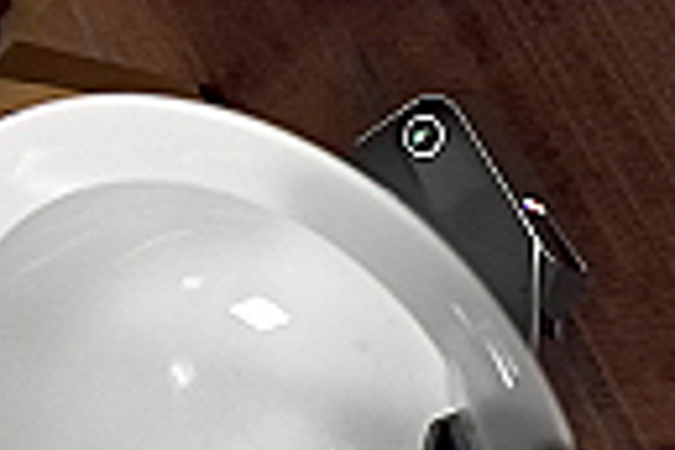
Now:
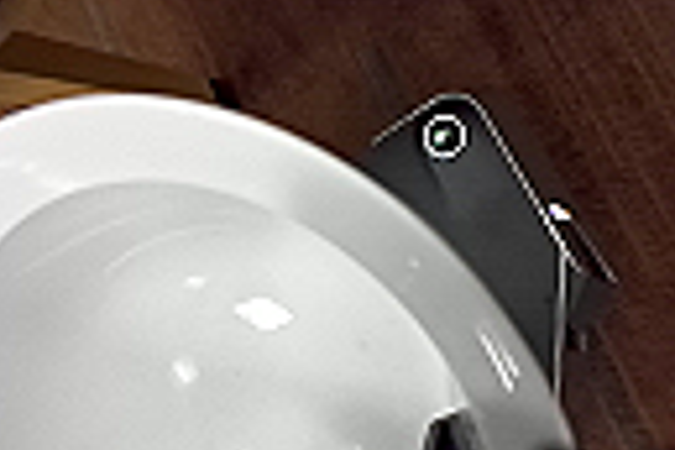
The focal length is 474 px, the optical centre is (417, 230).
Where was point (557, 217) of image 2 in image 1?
[530, 210]
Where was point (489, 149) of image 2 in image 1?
[464, 145]
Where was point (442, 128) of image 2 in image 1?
[421, 128]
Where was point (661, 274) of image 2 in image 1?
[635, 265]
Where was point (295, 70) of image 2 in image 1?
[282, 75]
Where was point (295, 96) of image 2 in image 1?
[282, 100]
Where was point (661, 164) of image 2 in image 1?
[632, 161]
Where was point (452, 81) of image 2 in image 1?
[432, 83]
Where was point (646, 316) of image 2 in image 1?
[621, 306]
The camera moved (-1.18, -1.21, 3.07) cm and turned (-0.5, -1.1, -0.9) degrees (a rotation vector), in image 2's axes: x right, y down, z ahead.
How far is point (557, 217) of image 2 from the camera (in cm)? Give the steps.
Same point in image 1: (530, 210)
Lens distortion: small
Without the rotation = (530, 210) rotated by (0.5, 1.1, 0.9) degrees = (540, 208)
Parallax in x = 540 − 557 = -17 px
Pixels from centre = 540 − 417 = 123 px
Depth = (focal length × move right − pixels from centre × move ahead) ÷ parallax = (474 × (-1.18) − 123 × 3.07) ÷ (-17) = (-559.32 − 377.61) ÷ (-17) = -936.93 ÷ (-17) = 55.1 cm
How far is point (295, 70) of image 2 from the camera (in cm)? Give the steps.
Same point in image 1: (282, 75)
Lens distortion: small
Without the rotation = (282, 75) rotated by (0.5, 1.1, 0.9) degrees = (294, 69)
Parallax in x = 294 − 295 = -1 px, too small to triangulate
Depth ≈ 98.8 cm
